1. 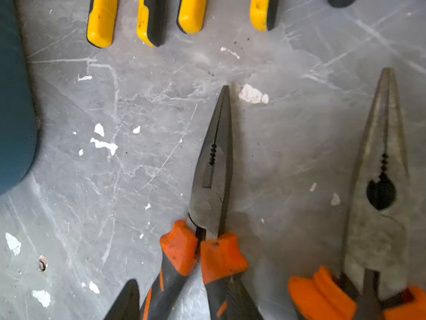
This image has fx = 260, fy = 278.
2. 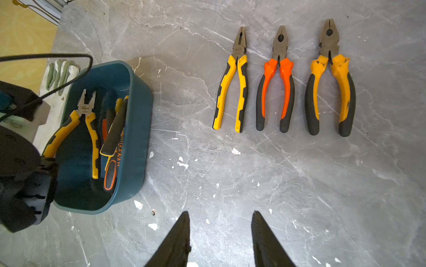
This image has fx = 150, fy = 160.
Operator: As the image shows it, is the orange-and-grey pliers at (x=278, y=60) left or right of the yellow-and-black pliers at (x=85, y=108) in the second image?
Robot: Right
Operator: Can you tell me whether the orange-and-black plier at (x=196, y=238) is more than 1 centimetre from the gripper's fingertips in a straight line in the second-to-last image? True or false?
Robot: True
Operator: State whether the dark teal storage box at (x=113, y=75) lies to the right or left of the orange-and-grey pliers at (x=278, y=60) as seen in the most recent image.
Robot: Left
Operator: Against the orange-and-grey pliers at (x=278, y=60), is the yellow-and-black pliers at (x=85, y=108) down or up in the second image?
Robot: Down
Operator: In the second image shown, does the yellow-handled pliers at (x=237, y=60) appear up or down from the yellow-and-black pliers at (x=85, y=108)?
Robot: Up
